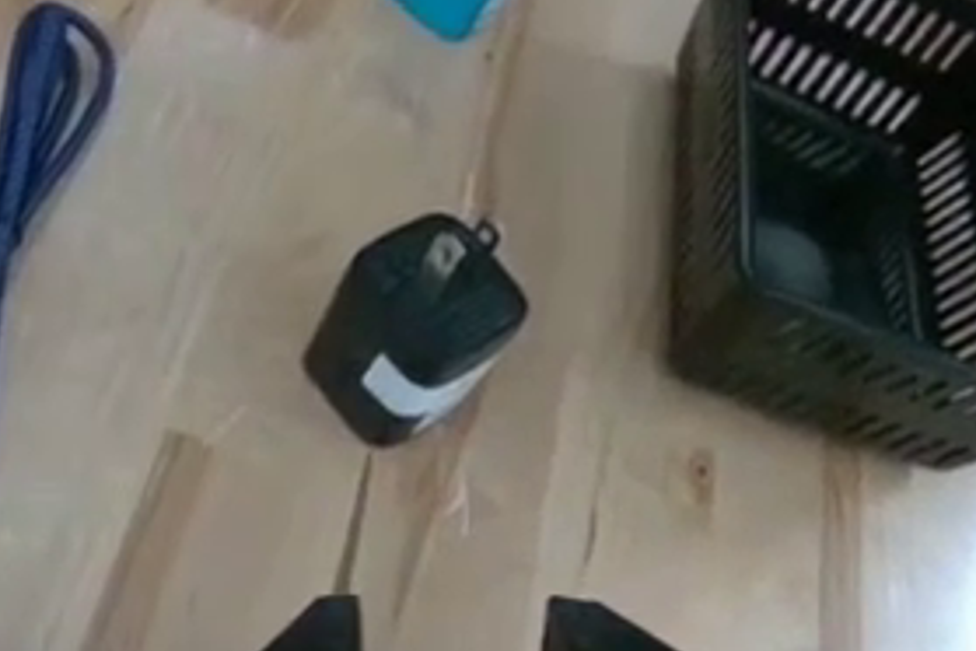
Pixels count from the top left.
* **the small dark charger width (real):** 5 cm
